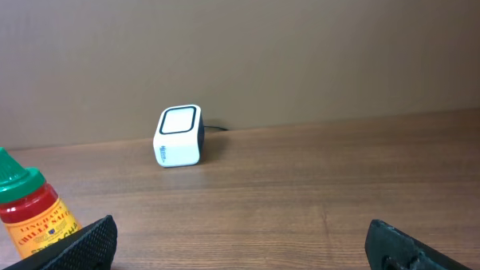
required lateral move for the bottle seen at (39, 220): left
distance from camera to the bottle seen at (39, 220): 9.2 inches
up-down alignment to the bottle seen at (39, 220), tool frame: down: 3.8 inches
